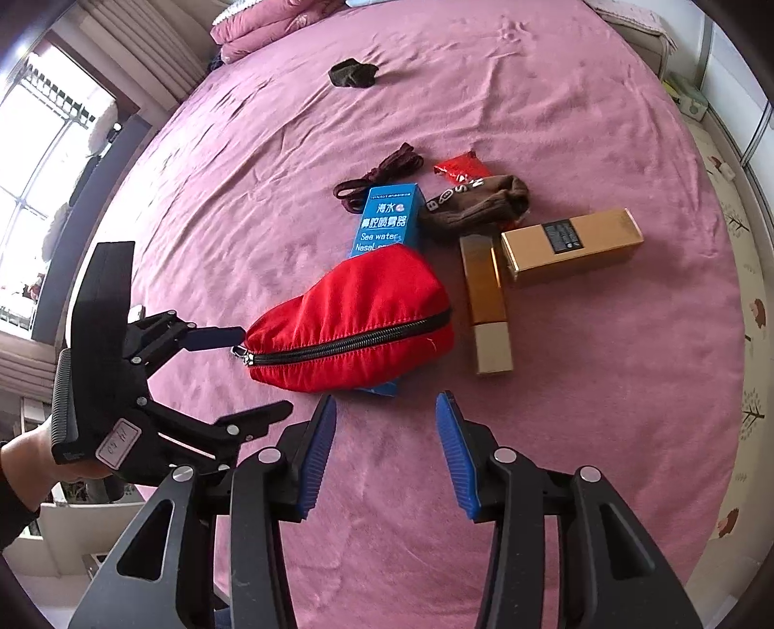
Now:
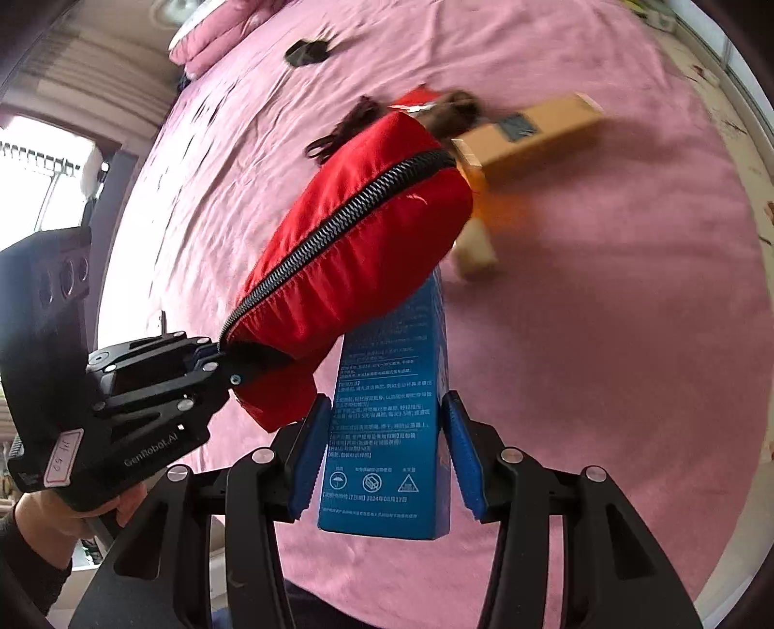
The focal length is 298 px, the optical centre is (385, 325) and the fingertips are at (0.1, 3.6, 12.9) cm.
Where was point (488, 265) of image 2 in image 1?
[500, 371]
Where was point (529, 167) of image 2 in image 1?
[561, 274]
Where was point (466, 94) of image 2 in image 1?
[518, 182]
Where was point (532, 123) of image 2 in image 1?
[576, 234]
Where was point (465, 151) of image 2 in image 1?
[505, 249]
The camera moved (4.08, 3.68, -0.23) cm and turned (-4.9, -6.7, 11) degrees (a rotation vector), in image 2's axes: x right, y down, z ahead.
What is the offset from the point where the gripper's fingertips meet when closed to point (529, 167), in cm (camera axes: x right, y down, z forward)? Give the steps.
In image 1: (561, 274)
Lens distortion: large, but it mostly cancels out here
Without the rotation = (561, 274) rotated by (4.9, 6.7, -11) degrees = (599, 202)
Disparity in x = 599 - 529 = 70 px
Pixels from centre = 599 - 385 = 214 px
Depth = (focal length × move right - pixels from centre × move ahead) / disparity = (298 × 4.08 - 214 × (-0.23)) / 70 = (1215.84 - (-49.22)) / 70 = 1265.06 / 70 = 18.1 cm
Right of the camera ≈ 10.8 cm
Down from the camera ≈ -11.8 cm
From the fingertips = (right, down, depth) - fingertips = (10.8, -11.8, 18.1) - (0.1, 3.6, 12.9) = (10.7, -15.4, 5.2) cm
Would the fingertips close on that exact spot? no
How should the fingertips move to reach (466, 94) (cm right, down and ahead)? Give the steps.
In image 1: (518, 182)
Lens distortion: large, but it mostly cancels out here
Without the rotation = (518, 182) rotated by (4.9, 6.7, -11) degrees = (534, 110)
Disparity in x = 534 - 466 = 68 px
Pixels from centre = 534 - 385 = 149 px
Depth = (focal length × move right - pixels from centre × move ahead) / disparity = (298 × 4.08 - 149 × (-0.23)) / 68 = (1215.84 - (-34.27)) / 68 = 1250.11 / 68 = 18.4 cm
Right of the camera ≈ 6.7 cm
Down from the camera ≈ -19.0 cm
From the fingertips = (right, down, depth) - fingertips = (6.7, -19.0, 18.4) - (0.1, 3.6, 12.9) = (6.6, -22.6, 5.5) cm
Would the fingertips close on that exact spot? no
